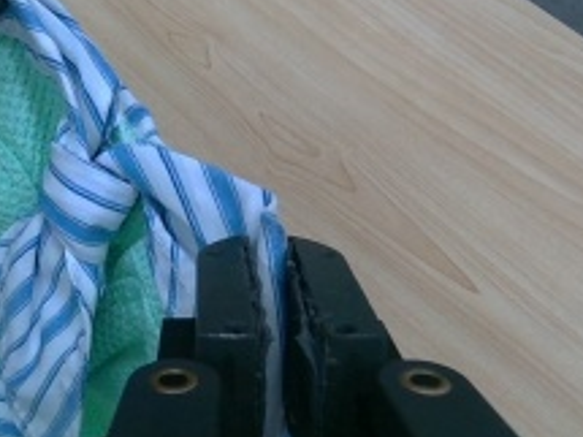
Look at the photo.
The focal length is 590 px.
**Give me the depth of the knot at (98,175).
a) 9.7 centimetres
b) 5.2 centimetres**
a

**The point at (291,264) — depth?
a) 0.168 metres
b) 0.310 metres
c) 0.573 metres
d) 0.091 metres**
d

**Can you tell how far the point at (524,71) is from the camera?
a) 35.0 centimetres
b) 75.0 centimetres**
a

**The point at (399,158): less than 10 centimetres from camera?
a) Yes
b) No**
b

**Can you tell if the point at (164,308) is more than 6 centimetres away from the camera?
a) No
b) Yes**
b

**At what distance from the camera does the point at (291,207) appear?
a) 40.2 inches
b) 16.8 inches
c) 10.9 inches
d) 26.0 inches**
c

